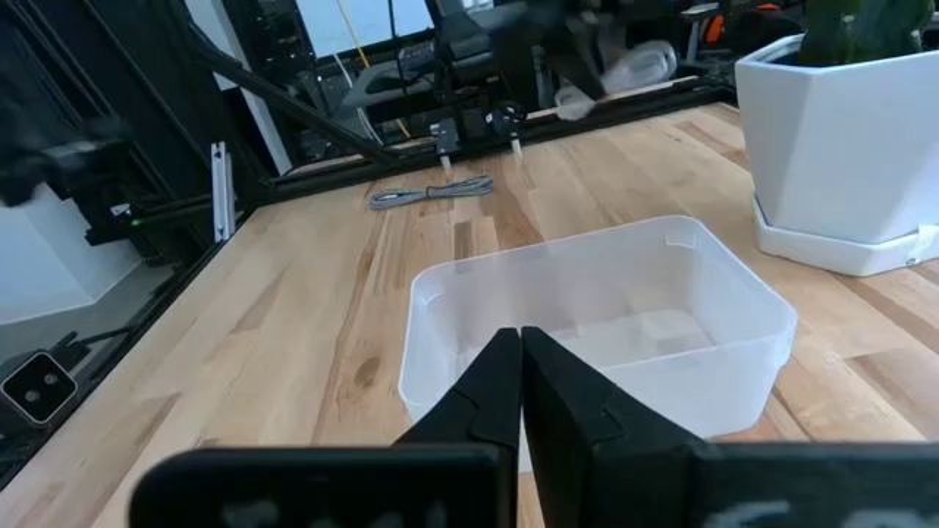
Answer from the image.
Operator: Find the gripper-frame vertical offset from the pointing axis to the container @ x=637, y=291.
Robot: down 8.4 cm
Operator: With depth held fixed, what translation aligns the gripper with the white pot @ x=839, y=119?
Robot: right 20.5 cm, up 3.8 cm
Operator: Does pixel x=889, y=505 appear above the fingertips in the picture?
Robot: no
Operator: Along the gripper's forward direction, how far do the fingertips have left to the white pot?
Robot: 20.0 cm
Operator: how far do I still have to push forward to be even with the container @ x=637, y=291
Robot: 22.3 cm
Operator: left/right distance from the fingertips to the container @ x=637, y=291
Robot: right 10.5 cm
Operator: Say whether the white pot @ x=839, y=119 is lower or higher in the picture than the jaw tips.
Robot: higher
